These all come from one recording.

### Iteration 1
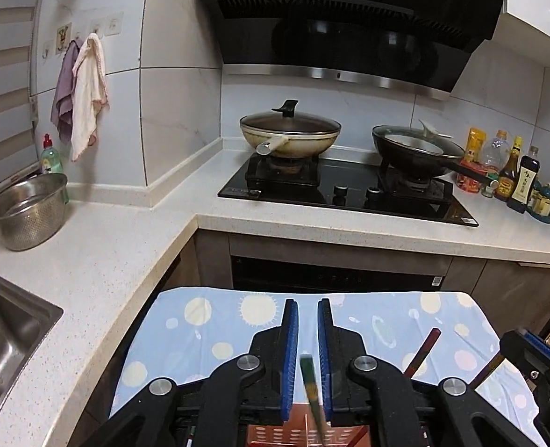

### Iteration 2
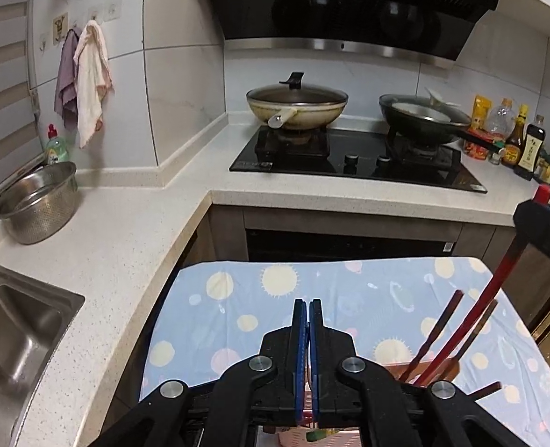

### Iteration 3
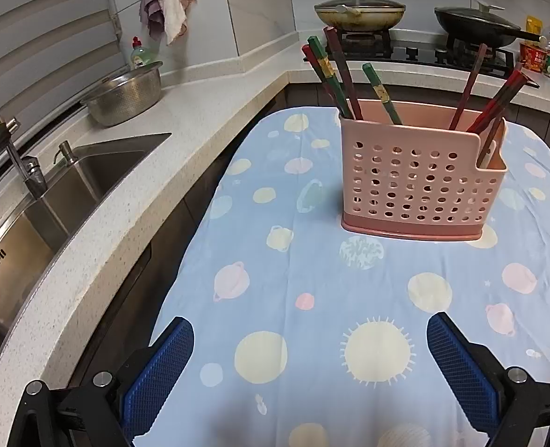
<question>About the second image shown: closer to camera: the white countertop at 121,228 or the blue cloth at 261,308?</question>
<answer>The blue cloth.</answer>
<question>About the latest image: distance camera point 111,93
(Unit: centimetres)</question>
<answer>62.4 centimetres.</answer>
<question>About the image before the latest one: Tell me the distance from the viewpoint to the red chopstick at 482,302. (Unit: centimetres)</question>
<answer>12.0 centimetres.</answer>
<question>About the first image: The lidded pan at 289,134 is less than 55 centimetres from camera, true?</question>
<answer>No.</answer>
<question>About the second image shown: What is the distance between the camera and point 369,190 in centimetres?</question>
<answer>68.1 centimetres.</answer>
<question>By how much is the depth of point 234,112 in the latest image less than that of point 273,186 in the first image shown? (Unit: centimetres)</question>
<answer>29.8 centimetres.</answer>
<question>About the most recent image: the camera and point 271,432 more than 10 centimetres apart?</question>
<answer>Yes.</answer>
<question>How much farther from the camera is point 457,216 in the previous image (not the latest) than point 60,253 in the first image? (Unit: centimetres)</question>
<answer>11.6 centimetres.</answer>
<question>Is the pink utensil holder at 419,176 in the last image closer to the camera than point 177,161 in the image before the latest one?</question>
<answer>Yes.</answer>
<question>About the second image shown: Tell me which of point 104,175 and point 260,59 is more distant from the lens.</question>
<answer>Point 260,59.</answer>
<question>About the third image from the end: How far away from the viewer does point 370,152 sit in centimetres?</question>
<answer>111.2 centimetres.</answer>
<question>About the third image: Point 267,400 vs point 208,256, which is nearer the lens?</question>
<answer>Point 267,400.</answer>
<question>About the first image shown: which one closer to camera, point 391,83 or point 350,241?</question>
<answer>Point 350,241.</answer>
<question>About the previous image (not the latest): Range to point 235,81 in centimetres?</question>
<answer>108.9 centimetres.</answer>
